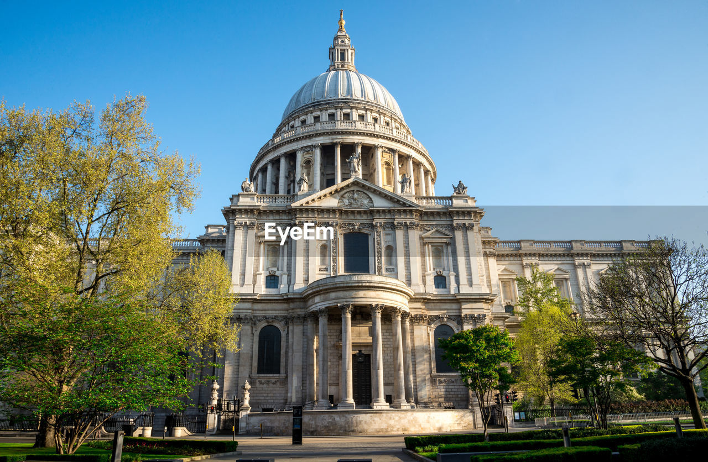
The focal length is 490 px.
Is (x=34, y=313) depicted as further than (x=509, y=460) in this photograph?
Yes

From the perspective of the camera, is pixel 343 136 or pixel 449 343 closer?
pixel 449 343

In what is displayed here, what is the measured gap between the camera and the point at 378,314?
36094 mm

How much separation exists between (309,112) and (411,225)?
27664 mm

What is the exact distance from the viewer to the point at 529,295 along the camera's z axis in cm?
4475

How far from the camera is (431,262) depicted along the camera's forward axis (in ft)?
142

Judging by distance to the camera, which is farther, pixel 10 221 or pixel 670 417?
pixel 670 417

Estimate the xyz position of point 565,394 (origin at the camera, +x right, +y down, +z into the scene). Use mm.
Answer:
(15701, 12171, 36469)

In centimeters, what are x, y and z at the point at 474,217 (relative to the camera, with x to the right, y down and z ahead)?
(1102, -124, 4481)

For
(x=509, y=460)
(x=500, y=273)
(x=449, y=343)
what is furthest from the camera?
(x=500, y=273)

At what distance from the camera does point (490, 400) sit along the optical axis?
38438 mm

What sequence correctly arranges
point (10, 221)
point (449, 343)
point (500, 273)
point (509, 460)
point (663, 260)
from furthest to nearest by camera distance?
1. point (500, 273)
2. point (449, 343)
3. point (663, 260)
4. point (10, 221)
5. point (509, 460)

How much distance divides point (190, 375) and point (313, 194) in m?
18.2

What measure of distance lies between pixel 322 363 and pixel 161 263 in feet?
47.7

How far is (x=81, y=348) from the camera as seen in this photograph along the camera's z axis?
18781 mm

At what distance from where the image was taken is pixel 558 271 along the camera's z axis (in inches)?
2153

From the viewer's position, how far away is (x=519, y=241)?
5531 cm

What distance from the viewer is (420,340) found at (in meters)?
40.2

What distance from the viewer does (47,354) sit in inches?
724

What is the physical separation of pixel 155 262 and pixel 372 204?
22897 mm

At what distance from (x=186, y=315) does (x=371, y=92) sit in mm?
46347

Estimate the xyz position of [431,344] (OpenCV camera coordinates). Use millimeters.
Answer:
(6364, 9375, 40531)

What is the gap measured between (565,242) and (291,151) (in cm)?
3342
